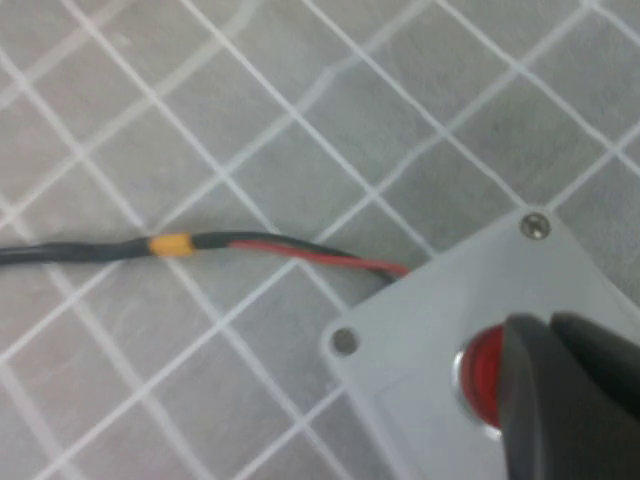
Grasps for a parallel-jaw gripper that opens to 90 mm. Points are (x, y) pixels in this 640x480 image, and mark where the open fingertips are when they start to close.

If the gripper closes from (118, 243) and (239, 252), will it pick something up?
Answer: No

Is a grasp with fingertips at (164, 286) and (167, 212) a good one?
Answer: Yes

